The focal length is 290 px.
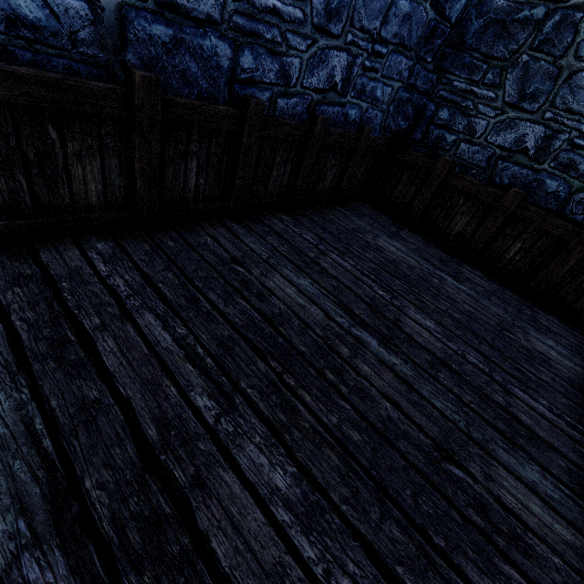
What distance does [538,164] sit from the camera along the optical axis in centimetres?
383

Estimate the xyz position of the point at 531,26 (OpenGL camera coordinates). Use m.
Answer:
(2.90, 3.22, -3.53)

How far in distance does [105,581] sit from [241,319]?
134 cm

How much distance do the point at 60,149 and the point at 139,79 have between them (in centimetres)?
65

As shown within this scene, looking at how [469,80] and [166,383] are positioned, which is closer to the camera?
[166,383]

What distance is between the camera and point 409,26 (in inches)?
133

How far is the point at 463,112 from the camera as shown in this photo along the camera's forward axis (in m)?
4.20

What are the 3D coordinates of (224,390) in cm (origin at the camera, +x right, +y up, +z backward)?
(-37, -53, -159)

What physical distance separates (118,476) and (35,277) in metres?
1.34

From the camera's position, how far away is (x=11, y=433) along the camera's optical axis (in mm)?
1166

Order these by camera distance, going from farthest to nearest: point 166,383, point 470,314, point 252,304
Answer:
point 470,314
point 252,304
point 166,383

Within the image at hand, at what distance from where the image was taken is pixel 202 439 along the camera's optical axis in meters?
1.36

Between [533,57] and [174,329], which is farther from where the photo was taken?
[533,57]

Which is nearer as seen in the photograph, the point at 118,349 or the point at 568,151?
the point at 118,349

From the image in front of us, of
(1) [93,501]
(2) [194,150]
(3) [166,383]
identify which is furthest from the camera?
(2) [194,150]

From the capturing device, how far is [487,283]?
12.9ft

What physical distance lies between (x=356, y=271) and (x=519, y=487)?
203 cm

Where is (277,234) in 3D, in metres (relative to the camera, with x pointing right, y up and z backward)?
(-0.15, 0.63, -3.17)

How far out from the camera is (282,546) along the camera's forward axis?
1.16 m

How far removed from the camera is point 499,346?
2793 mm

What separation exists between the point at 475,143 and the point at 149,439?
520 cm

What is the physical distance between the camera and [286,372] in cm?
180

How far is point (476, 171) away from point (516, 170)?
0.47 m
